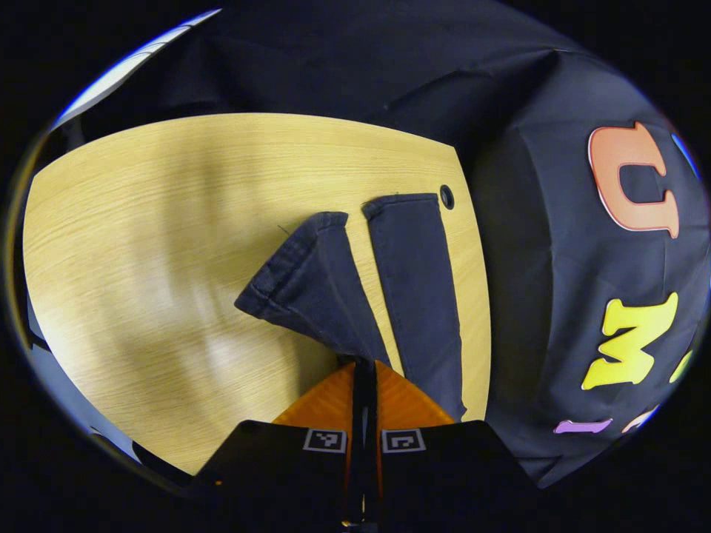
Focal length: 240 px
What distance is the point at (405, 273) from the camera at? Looks like 30.2 cm.
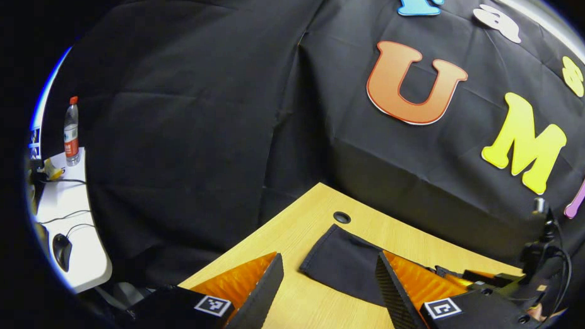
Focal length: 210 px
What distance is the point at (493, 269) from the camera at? Looks like 35.0 cm.
